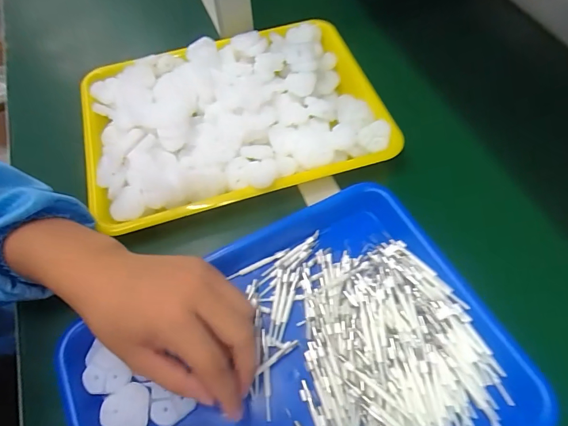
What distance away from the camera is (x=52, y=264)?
291 mm

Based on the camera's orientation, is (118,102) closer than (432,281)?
No

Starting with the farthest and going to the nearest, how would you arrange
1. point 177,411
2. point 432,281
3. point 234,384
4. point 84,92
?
1. point 84,92
2. point 432,281
3. point 177,411
4. point 234,384

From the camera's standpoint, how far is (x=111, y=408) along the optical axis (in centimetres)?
29.8

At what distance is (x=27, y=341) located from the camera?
352mm

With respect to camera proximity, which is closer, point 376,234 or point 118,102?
point 376,234

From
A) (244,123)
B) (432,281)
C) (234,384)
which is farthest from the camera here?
(244,123)

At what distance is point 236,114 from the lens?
1.344 ft

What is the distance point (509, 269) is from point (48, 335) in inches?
26.04

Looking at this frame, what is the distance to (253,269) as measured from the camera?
14.46 inches

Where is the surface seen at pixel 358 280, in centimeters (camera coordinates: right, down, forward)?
(6.3, 5.7, 32.7)

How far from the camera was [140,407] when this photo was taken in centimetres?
30.2

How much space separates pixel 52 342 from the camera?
0.359m

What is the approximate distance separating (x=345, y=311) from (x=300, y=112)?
22.5cm

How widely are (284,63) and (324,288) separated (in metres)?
0.273

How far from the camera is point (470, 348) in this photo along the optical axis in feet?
1.020

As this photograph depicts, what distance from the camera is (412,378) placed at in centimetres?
29.3

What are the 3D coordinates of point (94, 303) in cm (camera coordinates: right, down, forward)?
(-13.6, 6.5, 27.8)

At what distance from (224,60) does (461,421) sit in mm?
419

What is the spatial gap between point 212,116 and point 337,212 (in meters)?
0.175

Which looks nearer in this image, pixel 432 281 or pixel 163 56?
pixel 432 281

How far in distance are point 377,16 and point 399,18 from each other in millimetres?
62

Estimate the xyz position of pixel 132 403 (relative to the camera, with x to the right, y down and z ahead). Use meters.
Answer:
(-0.119, 0.149, 0.303)
